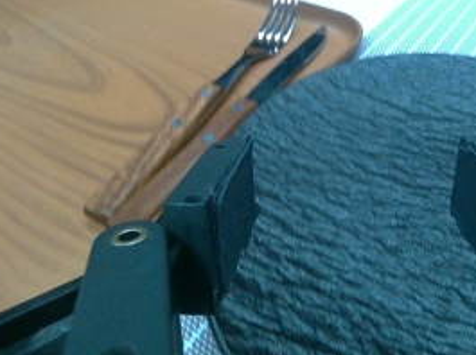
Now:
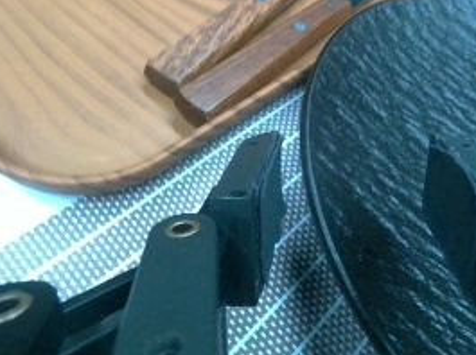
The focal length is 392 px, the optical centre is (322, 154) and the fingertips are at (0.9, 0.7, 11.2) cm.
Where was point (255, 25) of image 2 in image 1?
[173, 148]
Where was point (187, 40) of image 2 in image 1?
[116, 177]
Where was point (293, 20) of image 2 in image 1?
[204, 134]
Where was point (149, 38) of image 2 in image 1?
[93, 183]
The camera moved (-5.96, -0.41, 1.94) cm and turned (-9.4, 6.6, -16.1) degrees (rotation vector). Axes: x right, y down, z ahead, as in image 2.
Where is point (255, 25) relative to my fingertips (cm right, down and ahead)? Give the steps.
Match in image 1: (173, 148)
Lens distortion: small
With the camera's turn undone = (173, 148) rotated by (9.4, -6.6, 16.1) degrees = (132, 30)
Shift in x = 132 - 255 = -123 px
Pixels from centre = 132 - 322 = -190 px
Depth = (focal length * move right - pixels from centre * move ahead) / shift = (392 * (-5.96) - (-190) * 1.94) / (-123) = (-2336.32 - (-368.6)) / (-123) = -1967.72 / (-123) = 16.0 cm
Right of the camera = (x - centre x) * depth / focal length = (255 - 322) * 16.0 / 392 = -2.7 cm
Down from the camera = (y - centre y) * depth / focal length = (25 - 154) * 16.0 / 392 = -5.3 cm
From the fingertips = (right, down, depth) - fingertips = (-2.7, -5.3, 16.0) - (0.9, 0.7, 11.2) = (-3.6, -6.0, 4.8) cm
Would closing now pinch that exact spot? no
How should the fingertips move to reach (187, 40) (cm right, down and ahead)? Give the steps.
Match in image 1: (116, 177)
Lens distortion: small
With the camera's turn undone = (116, 177) rotated by (9.4, -6.6, 16.1) degrees = (62, 42)
Shift in x = 62 - 187 = -125 px
Pixels from centre = 62 - 322 = -260 px
Depth = (focal length * move right - pixels from centre * move ahead) / shift = (392 * (-5.96) - (-260) * 1.94) / (-125) = (-2336.32 - (-504.4)) / (-125) = -1831.92 / (-125) = 14.7 cm
Right of the camera = (x - centre x) * depth / focal length = (187 - 322) * 14.7 / 392 = -5.1 cm
Down from the camera = (y - centre y) * depth / focal length = (40 - 154) * 14.7 / 392 = -4.3 cm
From the fingertips = (right, down, depth) - fingertips = (-5.1, -4.3, 14.7) - (0.9, 0.7, 11.2) = (-6.0, -5.0, 3.5) cm
Would closing now pinch that exact spot? no
